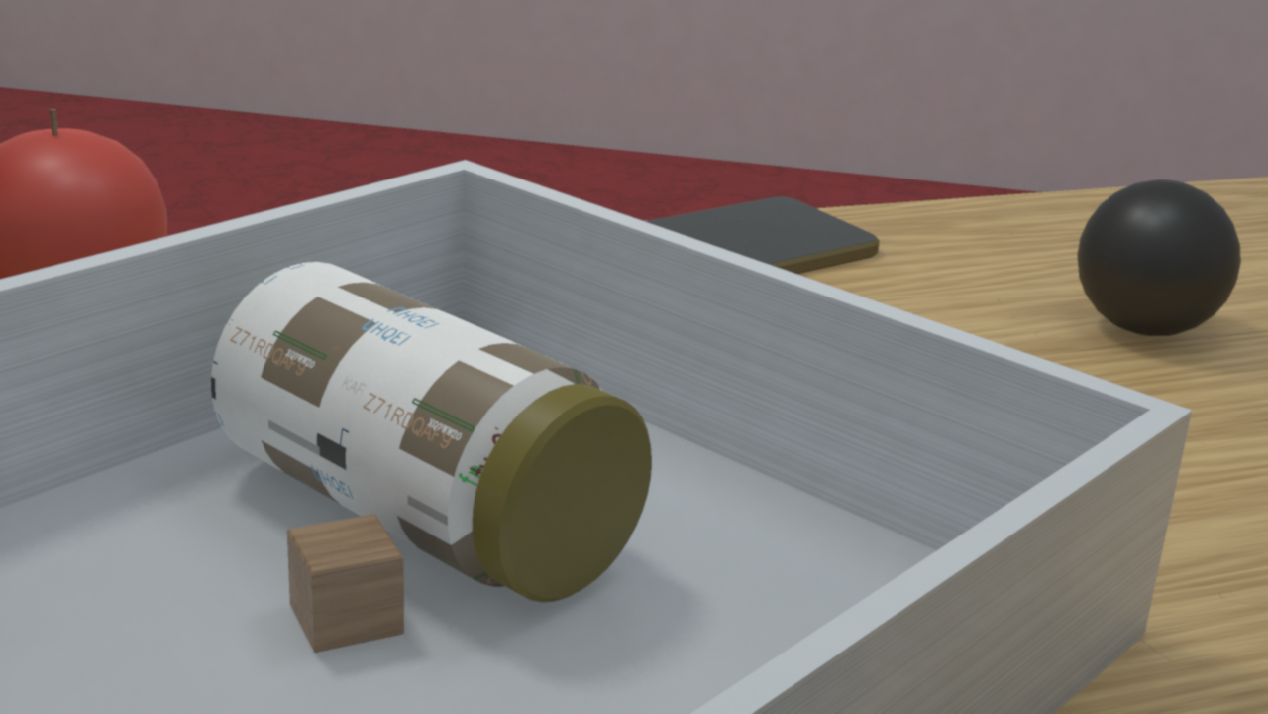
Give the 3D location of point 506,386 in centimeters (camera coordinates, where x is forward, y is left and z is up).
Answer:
(46.3, 3.6, -0.8)

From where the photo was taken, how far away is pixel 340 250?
0.593m

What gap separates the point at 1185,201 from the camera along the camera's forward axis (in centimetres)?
67.4

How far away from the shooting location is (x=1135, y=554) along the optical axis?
1.518 feet

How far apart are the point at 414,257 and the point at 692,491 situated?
150mm

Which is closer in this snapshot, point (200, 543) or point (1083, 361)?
point (200, 543)

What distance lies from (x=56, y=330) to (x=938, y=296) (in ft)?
1.278

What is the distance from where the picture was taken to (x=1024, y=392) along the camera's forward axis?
0.486 meters

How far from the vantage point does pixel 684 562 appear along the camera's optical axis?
0.510 metres

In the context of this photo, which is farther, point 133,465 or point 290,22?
point 290,22

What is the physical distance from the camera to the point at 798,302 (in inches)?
21.05

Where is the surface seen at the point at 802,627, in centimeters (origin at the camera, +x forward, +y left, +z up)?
(48.0, -5.0, -7.9)

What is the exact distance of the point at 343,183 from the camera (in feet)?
12.485

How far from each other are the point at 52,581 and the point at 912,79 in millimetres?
3660

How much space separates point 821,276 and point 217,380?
322 mm

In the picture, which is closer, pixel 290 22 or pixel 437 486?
pixel 437 486

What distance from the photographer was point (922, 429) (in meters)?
0.515
